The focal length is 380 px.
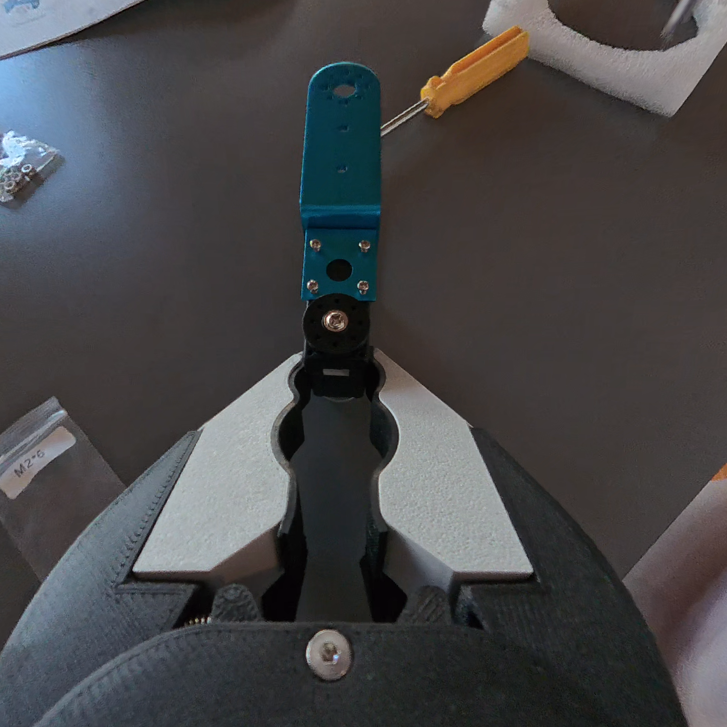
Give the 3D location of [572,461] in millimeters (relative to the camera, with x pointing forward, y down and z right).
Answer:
(150, 39, 80)

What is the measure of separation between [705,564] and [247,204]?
255mm

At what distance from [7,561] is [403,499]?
152 millimetres

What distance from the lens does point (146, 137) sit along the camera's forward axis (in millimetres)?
204

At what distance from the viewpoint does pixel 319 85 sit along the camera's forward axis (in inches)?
5.25

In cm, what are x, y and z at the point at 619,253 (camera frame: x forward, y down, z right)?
(18.8, -5.0, 11.8)

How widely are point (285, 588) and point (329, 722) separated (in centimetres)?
9.6

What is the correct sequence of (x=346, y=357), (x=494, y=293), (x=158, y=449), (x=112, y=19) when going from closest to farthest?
(x=346, y=357), (x=158, y=449), (x=494, y=293), (x=112, y=19)

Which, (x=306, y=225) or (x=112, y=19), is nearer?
(x=306, y=225)

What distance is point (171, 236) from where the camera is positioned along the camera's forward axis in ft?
0.596

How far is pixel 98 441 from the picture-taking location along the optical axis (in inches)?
5.64

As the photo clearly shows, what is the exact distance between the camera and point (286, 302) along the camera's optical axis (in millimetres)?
171

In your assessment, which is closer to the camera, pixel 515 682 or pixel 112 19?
pixel 515 682

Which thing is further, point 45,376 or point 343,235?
point 45,376

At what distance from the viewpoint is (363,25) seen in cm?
24.4

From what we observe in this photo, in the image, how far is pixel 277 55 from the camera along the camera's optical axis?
0.232 meters

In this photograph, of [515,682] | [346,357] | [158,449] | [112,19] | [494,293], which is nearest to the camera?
[515,682]

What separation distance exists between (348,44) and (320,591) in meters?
0.289

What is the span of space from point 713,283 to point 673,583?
0.131 m

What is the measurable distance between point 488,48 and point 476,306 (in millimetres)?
147

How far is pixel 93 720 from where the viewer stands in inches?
1.57

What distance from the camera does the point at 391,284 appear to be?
17.7 centimetres

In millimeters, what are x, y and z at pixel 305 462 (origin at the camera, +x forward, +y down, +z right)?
(144, 39, -23)
